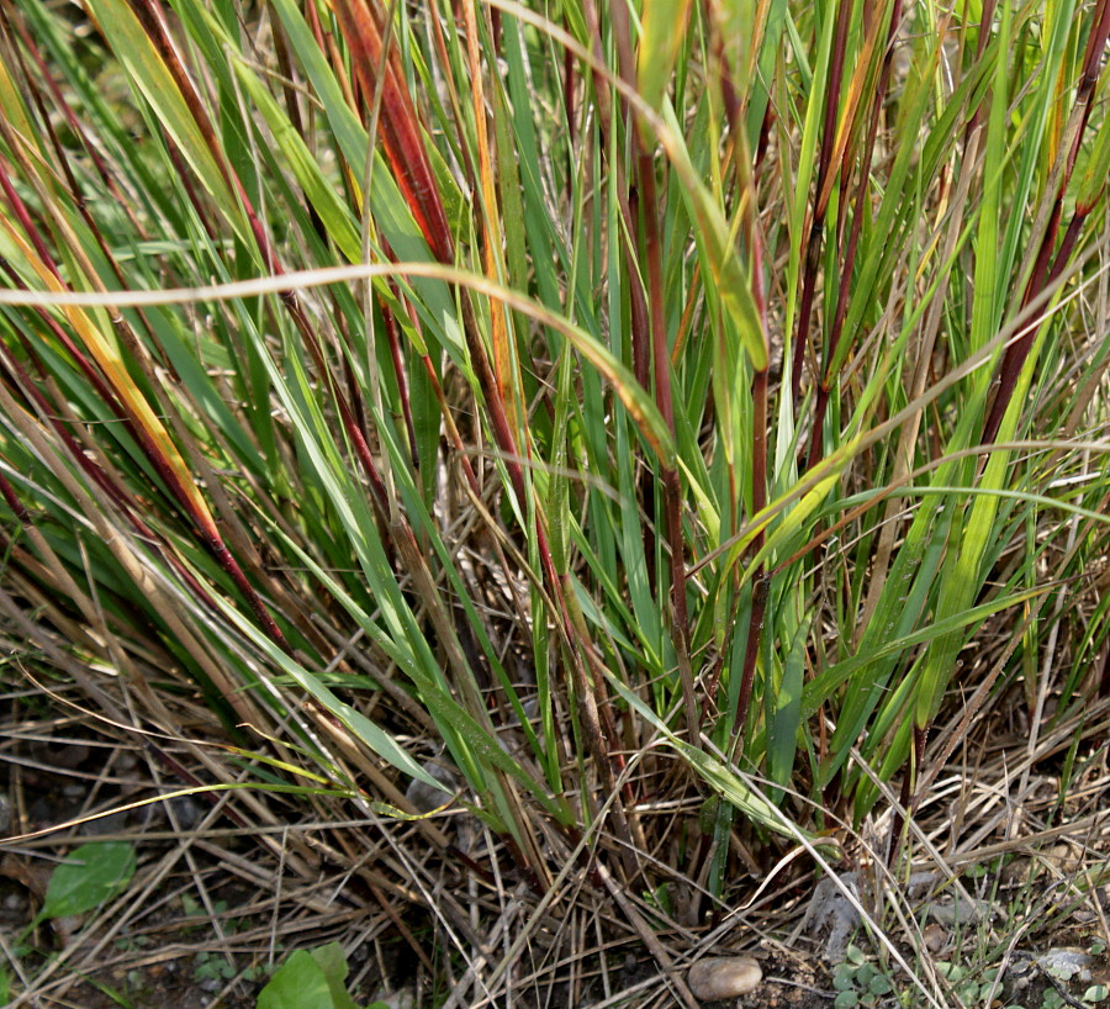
> Say the depth of the rock at column 833, row 914. (Unit: cm)
60.1
> Which is the far one, the small green seedling at column 88, row 880 or the small pebble at column 724, row 977?
small green seedling
> I want the one farther from the camera, pixel column 875, row 839 or pixel column 1069, row 98.
pixel column 875, row 839
> distance from pixel column 875, row 839 to the small green seedling at column 88, row 880? (Unit: cm)
34.7
> Pixel column 780, row 675: less than 30 cm from camera? Yes or no?
no
> How far from the rock at column 833, row 914 is the small pebble at column 724, row 977? (Unit: cm)
5.1
> Need depth of pixel column 1084, row 801 from the camera. (Unit: cm)
62.8
